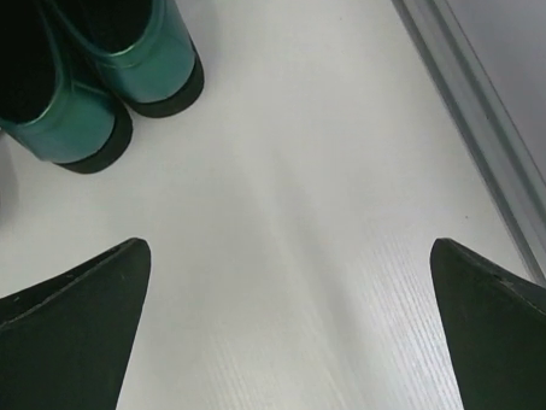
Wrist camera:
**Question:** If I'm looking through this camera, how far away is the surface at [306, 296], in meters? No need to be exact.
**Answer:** The surface at [306, 296] sits about 0.37 m away.

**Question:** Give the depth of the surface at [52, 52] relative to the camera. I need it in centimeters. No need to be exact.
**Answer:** Maybe 32 cm.

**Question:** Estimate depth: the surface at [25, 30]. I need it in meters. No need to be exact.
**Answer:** Estimated at 0.33 m.

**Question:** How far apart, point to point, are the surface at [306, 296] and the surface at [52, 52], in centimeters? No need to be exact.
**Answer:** Roughly 25 cm.

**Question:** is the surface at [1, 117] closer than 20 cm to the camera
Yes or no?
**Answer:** no

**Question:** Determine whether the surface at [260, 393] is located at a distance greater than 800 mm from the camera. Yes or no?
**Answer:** no

